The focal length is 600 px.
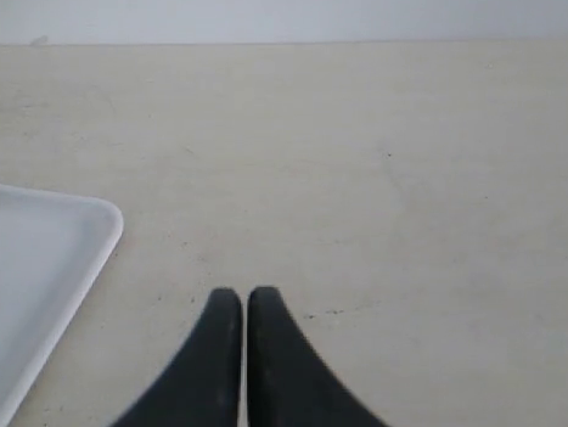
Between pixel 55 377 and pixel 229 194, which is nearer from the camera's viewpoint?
pixel 55 377

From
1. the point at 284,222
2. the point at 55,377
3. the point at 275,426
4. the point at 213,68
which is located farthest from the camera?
the point at 213,68

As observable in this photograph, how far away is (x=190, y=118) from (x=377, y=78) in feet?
0.65

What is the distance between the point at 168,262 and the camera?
1.264 ft

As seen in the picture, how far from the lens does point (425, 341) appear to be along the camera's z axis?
342 millimetres

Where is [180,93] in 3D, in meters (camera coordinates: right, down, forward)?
(-0.100, -0.116, 0.569)

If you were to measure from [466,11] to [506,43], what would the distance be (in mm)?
64

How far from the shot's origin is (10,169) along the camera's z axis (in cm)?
46.1

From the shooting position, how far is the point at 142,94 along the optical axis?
0.57 m

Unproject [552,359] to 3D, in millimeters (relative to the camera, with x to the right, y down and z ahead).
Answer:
(142, 77, 337)

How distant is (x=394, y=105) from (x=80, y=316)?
34.3cm

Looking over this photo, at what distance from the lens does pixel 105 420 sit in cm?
30.0

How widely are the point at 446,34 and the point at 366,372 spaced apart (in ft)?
1.54

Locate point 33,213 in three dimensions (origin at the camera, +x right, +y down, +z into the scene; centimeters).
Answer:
(-17.6, 0.0, 41.6)

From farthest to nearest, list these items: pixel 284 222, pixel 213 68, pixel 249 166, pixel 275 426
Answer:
pixel 213 68
pixel 249 166
pixel 284 222
pixel 275 426

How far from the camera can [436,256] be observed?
0.40 m

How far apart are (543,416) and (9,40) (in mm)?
625

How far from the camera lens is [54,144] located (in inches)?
19.35

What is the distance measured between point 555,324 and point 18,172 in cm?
38.5

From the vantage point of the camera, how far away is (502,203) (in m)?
0.44

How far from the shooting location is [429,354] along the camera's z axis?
336 millimetres

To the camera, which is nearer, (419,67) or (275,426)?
(275,426)

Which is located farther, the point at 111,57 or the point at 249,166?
the point at 111,57
